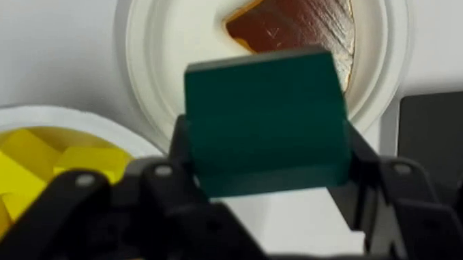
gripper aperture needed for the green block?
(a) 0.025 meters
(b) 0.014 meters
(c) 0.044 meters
(c)
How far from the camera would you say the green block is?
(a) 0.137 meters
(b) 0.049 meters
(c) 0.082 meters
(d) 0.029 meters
(a)
